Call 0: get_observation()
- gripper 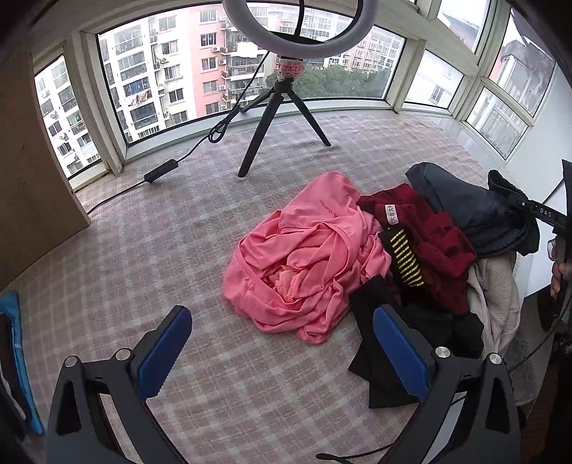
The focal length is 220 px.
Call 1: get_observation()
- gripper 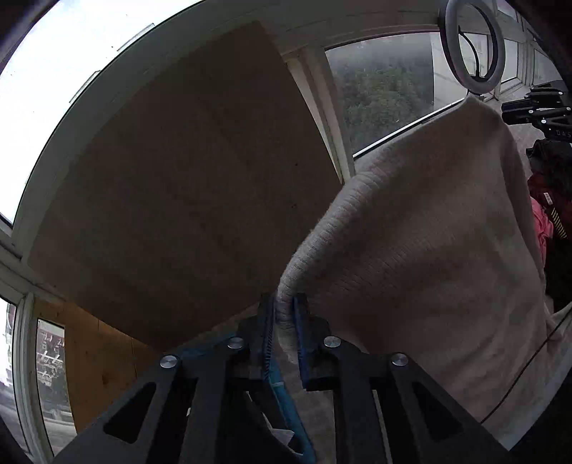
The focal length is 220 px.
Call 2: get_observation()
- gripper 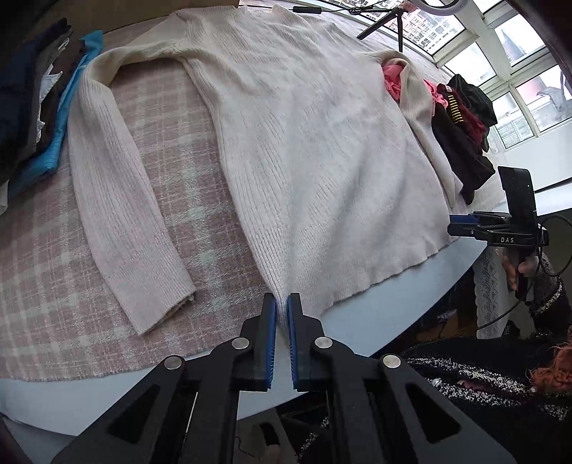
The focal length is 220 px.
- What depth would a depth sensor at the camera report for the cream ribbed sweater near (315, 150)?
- About 205 millimeters
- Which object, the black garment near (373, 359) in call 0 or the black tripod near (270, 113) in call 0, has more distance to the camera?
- The black tripod
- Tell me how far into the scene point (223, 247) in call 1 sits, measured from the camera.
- About 358 millimeters
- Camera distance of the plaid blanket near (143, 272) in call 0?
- About 267 millimeters
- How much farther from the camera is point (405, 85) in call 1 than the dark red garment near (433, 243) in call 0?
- 200 millimeters
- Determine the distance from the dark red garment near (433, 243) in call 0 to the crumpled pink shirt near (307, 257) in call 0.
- About 167 millimeters
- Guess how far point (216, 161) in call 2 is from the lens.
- About 184 millimeters
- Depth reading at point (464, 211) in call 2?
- About 319 millimeters
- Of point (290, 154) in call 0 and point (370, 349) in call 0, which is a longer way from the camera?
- Point (290, 154) in call 0
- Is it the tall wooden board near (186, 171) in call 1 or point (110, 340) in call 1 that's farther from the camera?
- Point (110, 340) in call 1
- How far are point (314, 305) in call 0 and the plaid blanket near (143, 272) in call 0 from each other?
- About 240 millimeters
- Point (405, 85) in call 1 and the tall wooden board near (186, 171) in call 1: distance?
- About 621 millimeters
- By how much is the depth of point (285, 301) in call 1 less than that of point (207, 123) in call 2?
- 76 millimeters
